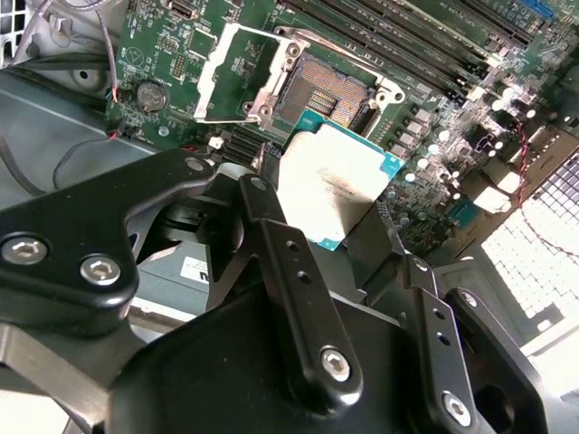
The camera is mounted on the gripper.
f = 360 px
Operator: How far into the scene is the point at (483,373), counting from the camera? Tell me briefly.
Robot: It's 9.8 centimeters away.
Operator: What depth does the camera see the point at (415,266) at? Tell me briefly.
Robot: 12.1 centimeters, roughly.
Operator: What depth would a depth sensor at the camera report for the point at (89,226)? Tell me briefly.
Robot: 7.2 centimeters or so.
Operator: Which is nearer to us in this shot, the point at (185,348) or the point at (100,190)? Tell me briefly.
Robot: Closer: the point at (185,348)
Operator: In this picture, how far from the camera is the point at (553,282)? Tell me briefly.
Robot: Roughly 22.3 centimeters from the viewpoint.
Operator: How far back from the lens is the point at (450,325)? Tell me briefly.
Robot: It's about 9.3 centimeters away.
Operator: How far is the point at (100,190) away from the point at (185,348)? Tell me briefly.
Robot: ~4.3 centimeters
